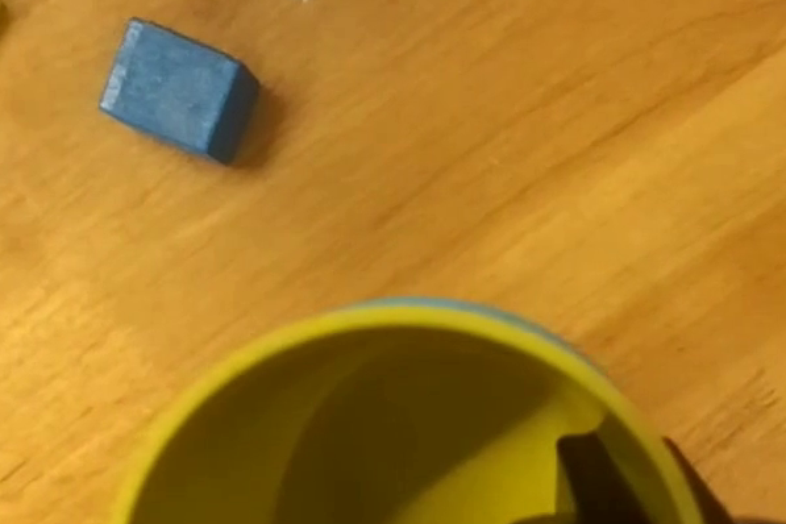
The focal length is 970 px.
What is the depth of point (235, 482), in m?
0.179
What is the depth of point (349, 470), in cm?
20.1
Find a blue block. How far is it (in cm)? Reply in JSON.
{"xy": [179, 94], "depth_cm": 27.6}
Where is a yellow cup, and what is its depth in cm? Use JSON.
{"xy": [354, 446], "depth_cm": 20.0}
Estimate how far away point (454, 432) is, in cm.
20.2
